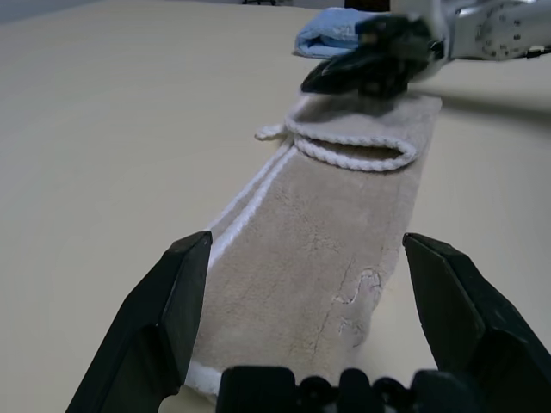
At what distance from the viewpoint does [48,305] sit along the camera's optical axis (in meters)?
0.217

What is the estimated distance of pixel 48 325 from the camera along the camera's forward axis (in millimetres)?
207

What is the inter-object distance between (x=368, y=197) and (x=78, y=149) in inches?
11.81

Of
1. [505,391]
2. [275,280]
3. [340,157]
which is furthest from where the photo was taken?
[340,157]

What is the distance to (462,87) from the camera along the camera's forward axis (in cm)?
45.6

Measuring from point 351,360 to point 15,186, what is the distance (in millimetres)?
328

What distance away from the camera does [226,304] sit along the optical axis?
0.696ft

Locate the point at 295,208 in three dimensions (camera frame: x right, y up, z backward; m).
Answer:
(0.017, 0.000, -0.277)

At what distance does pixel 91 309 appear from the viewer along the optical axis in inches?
8.46

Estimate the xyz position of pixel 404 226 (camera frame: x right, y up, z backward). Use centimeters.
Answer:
(10.0, -1.4, -26.3)

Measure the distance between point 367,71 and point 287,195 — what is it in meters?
0.152

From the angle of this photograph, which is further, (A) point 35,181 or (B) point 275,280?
(A) point 35,181

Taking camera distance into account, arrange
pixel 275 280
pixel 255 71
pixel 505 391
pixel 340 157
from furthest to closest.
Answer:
pixel 255 71
pixel 340 157
pixel 275 280
pixel 505 391

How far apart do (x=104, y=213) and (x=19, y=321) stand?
0.324 feet

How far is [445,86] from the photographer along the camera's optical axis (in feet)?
1.506

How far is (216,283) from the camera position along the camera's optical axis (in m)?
0.225

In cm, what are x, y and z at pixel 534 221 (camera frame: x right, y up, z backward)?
(20.4, -1.0, -26.6)

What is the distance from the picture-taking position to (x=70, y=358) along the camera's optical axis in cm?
19.2

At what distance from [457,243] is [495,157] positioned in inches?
5.51

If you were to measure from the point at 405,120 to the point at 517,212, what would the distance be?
153mm

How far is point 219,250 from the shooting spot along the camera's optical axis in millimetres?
247

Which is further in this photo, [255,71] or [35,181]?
[255,71]
